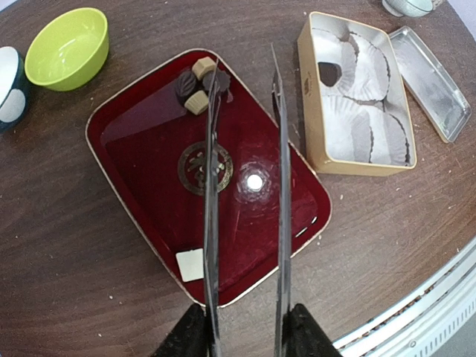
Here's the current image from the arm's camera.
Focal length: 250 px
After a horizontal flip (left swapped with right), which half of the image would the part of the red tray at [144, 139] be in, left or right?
right
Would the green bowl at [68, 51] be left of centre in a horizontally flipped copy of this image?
no
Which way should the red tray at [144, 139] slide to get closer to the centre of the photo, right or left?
right
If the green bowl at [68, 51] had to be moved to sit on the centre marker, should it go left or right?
right
